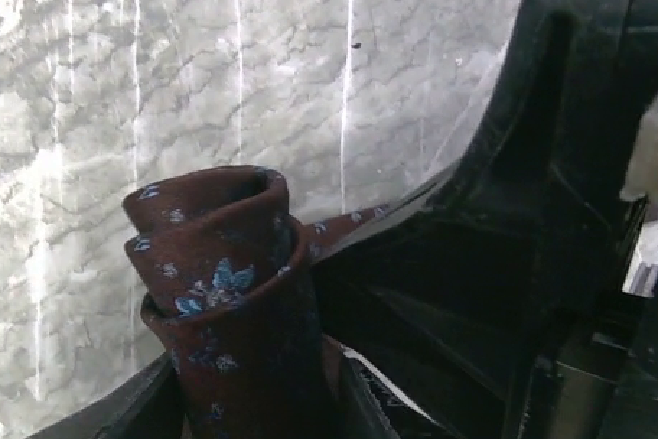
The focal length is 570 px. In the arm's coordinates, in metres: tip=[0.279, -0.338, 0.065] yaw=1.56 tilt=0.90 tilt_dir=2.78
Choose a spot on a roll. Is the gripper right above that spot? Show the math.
Roll: pixel (237, 355)
Where the gripper would land: (262, 368)
Offset right in the image ~ -0.015 m
Offset up in the image ~ 0.008 m
Image right, in the arm's axes = (cos(yaw), sin(yaw)) = (cos(1.56), sin(1.56)) = (0.011, 1.000)
Image up, in the arm's axes = (-sin(yaw), cos(yaw)) = (-1.000, 0.011)
Move = offset right * image right + offset up * image up = -0.015 * (0.011, 1.000) + 0.008 * (-1.000, 0.011) = (-0.008, -0.015) m
Goal = tip + move = (0.279, -0.338) + (-0.008, -0.015) = (0.271, -0.353) m
Distance to move = sqrt((-0.008)**2 + (-0.015)**2) = 0.017 m
Lined up (within 0.02 m)? 0.017 < 0.02, so yes
